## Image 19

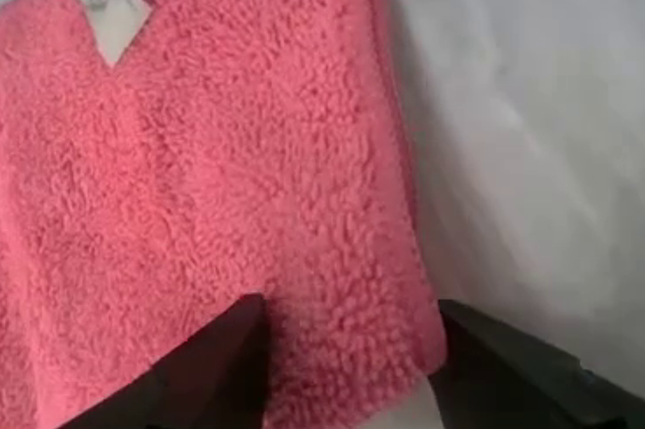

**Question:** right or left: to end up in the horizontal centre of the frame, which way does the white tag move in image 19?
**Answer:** Right.

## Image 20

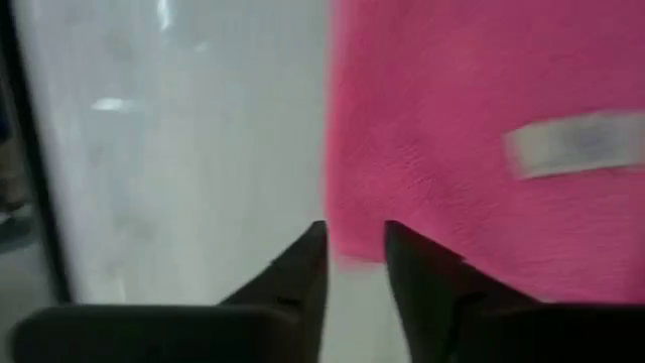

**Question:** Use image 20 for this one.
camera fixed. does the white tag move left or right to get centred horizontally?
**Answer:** Left.

